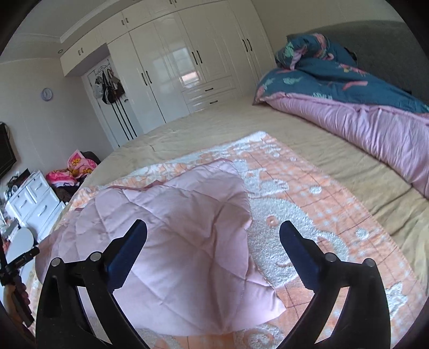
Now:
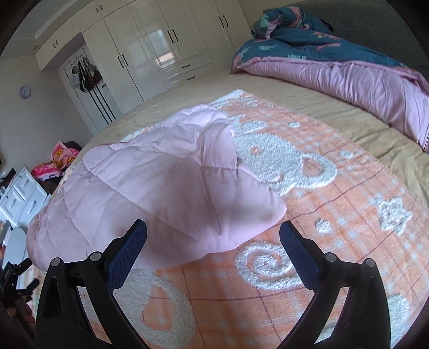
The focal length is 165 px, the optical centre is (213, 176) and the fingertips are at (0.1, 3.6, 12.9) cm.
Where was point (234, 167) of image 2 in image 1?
[243, 277]
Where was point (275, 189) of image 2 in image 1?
[283, 275]
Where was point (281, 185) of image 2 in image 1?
[289, 270]
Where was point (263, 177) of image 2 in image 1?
[275, 258]
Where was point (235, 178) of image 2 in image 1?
[242, 288]
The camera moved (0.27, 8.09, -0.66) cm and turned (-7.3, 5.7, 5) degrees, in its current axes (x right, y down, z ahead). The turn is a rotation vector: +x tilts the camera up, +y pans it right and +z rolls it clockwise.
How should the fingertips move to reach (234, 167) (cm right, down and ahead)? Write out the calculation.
Match in image 1: (243, 277)
Lens distortion: too large to triangulate
Depth by eye ≈ 14.9 cm
Right of the camera = (x − centre x) × depth ÷ focal length = (234 − 213) × 14.9 ÷ 165 = 1.9 cm
Down from the camera = (y − centre y) × depth ÷ focal length = (167 − 176) × 14.9 ÷ 165 = -0.8 cm
Offset = (right, down, depth) − fingertips = (1.9, -0.8, 14.9) − (0.1, 3.6, 12.9) = (1.8, -4.4, 2.0) cm
Between the fingers? no
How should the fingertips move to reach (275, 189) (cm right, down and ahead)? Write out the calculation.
Match in image 1: (283, 275)
Lens distortion: too large to triangulate
Depth by eye ≈ 20.5 cm
Right of the camera ≈ 8.1 cm
Down from the camera ≈ 1.7 cm
Offset = (right, down, depth) − fingertips = (8.1, 1.7, 20.5) − (0.1, 3.6, 12.9) = (8.0, -1.9, 7.6) cm
Between the fingers? no
